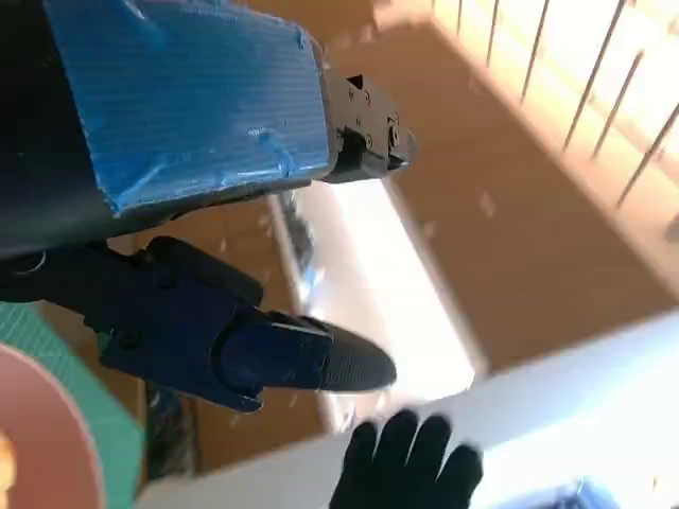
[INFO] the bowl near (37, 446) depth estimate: 28.7 centimeters
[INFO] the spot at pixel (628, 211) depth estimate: 232.7 centimeters
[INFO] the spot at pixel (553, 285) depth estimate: 182.4 centimeters
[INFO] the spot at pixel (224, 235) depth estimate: 201.6 centimeters
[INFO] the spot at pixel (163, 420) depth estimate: 135.0 centimeters
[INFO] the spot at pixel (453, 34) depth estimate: 289.9 centimeters
